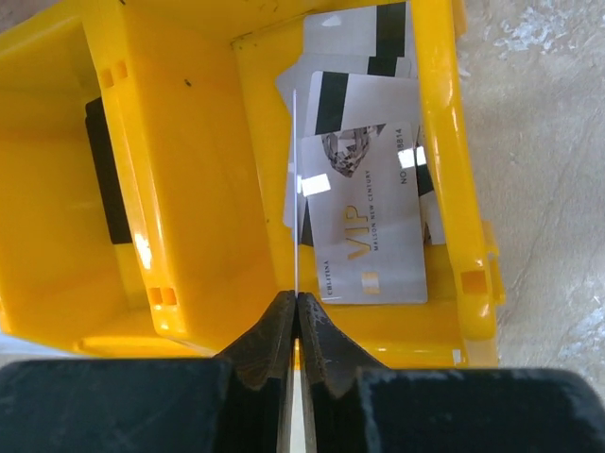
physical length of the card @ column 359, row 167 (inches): 3
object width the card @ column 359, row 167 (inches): 2
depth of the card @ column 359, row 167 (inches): 8
